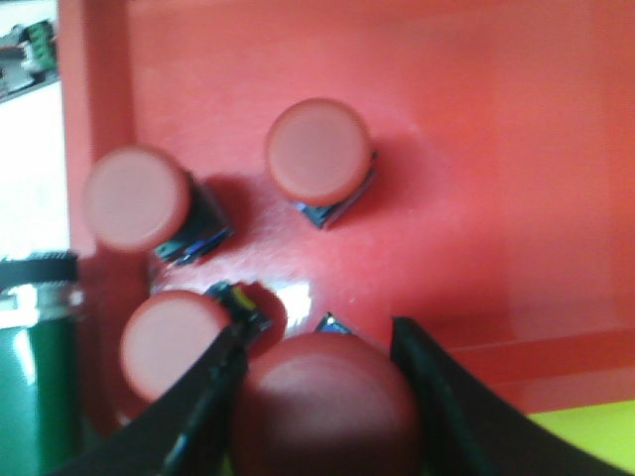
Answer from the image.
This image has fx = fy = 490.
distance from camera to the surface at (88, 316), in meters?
Approximately 0.212 meters.
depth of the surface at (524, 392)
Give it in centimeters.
Approximately 20.4 centimeters.
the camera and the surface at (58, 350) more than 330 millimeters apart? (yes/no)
no
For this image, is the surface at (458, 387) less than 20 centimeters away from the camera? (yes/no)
yes
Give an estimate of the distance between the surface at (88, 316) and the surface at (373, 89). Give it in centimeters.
It's about 17.4 centimeters.
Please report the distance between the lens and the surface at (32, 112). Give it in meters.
Its depth is about 0.269 meters.
